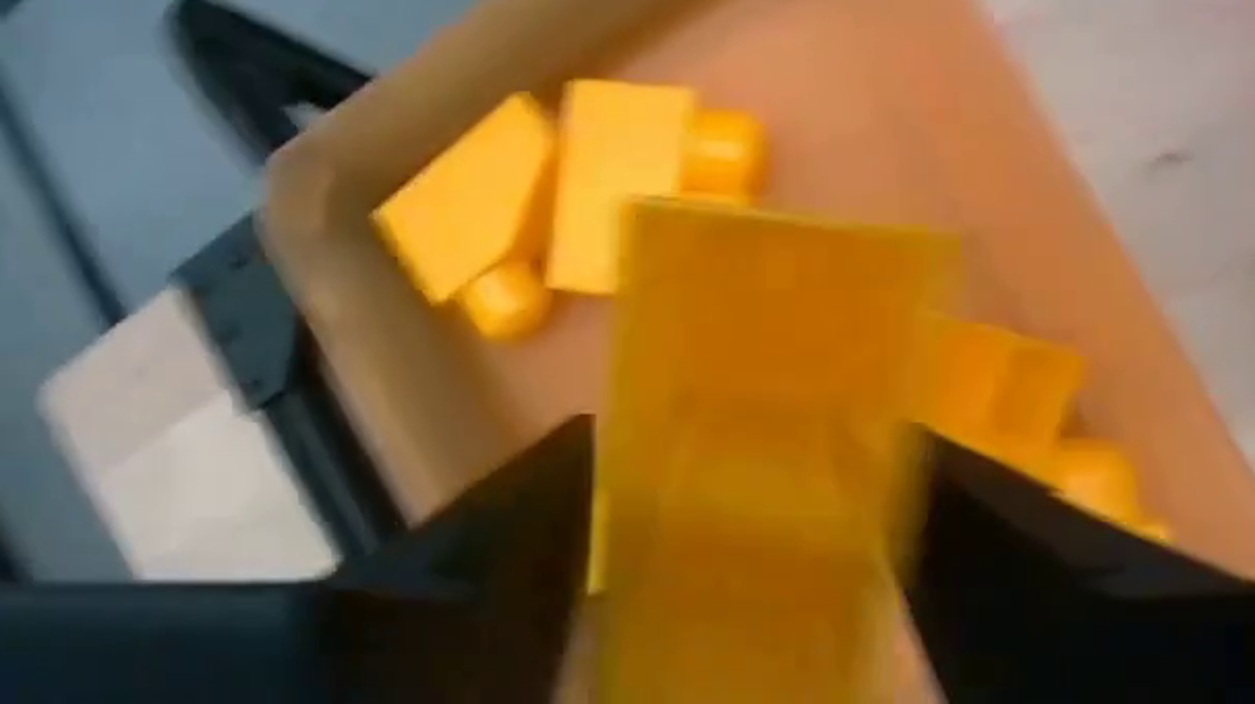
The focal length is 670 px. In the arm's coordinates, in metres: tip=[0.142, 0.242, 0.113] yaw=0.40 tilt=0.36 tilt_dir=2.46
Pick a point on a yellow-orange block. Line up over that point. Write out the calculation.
Yellow-orange block: at (765, 353)
Where the gripper would land: (730, 454)
Error right in the image ≈ 0.007 m
Error up in the image ≈ 0.019 m
Image right, in the arm's axes = (cos(yaw), sin(yaw)) = (cos(0.40), sin(0.40)) = (0.921, 0.389)
Image up, in the arm's axes = (-sin(yaw), cos(yaw)) = (-0.389, 0.921)
Move = error right × image right + error up × image up = 0.007 × (0.921, 0.389) + 0.019 × (-0.389, 0.921) = (-0.001, 0.020) m
New position = tip + move = (0.142, 0.242) + (-0.001, 0.020) = (0.141, 0.262) m
Length of the move = √((-0.001)² + 0.020²) = 0.02002 m
Already lined up (within 0.02 m)? 0.02002 ≥ 0.02, so no
